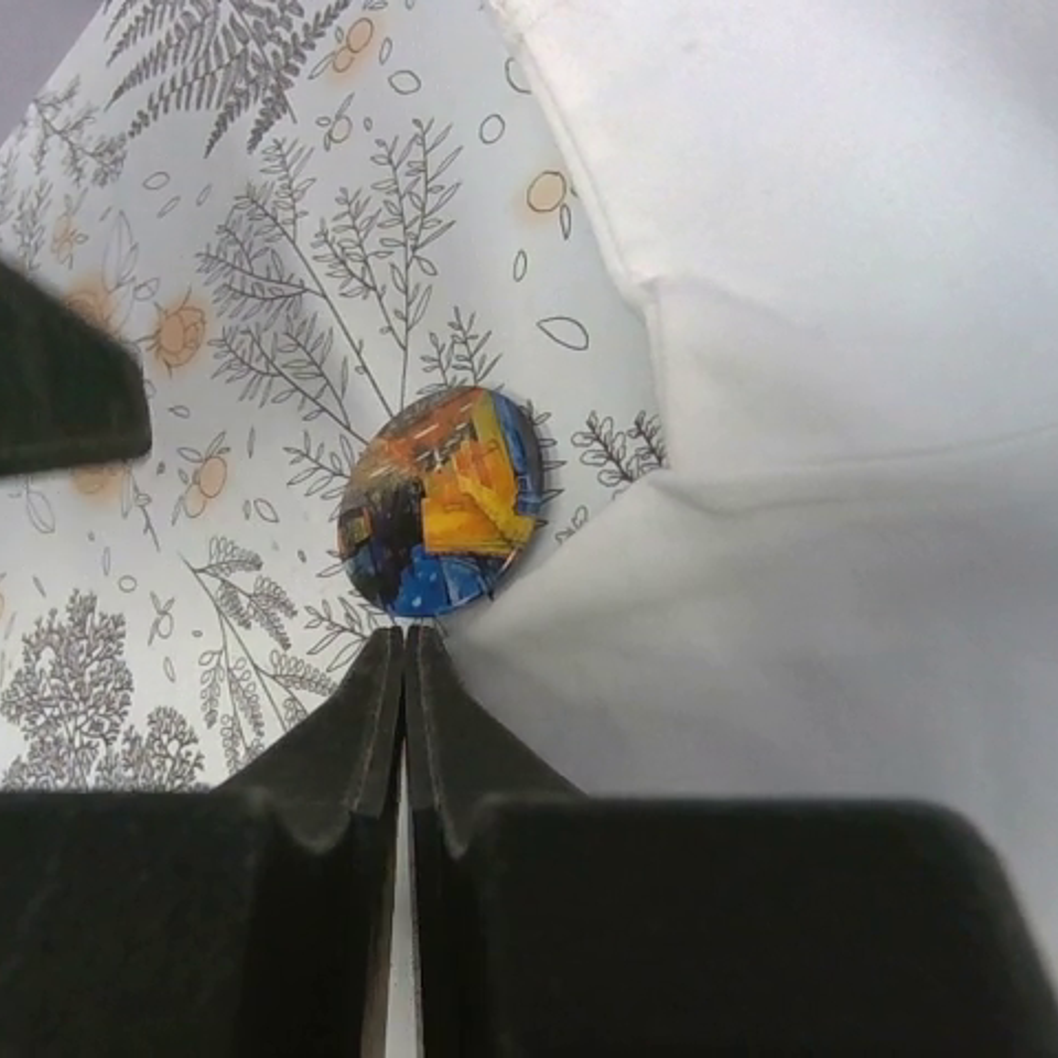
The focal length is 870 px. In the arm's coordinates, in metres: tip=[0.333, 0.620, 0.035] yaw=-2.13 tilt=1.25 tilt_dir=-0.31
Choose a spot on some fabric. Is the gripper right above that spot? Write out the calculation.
Fabric: at (849, 199)
Going straight down, the gripper lands at: (431, 656)
Error right in the image: about 0.077 m
Error up in the image: about 0.059 m
Image right, in the arm's axes = (cos(yaw), sin(yaw)) = (cos(-2.13), sin(-2.13)) = (-0.531, -0.848)
Image up, in the arm's axes = (-sin(yaw), cos(yaw)) = (0.848, -0.531)
Move = error right * image right + error up * image up = 0.077 * (-0.531, -0.848) + 0.059 * (0.848, -0.531) = (0.009, -0.097) m
Goal = tip + move = (0.333, 0.620) + (0.009, -0.097) = (0.342, 0.523) m
Distance to move = sqrt(0.009^2 + (-0.097)^2) = 0.097 m
Lined up (within 0.02 m)? 0.097 >= 0.02, so no
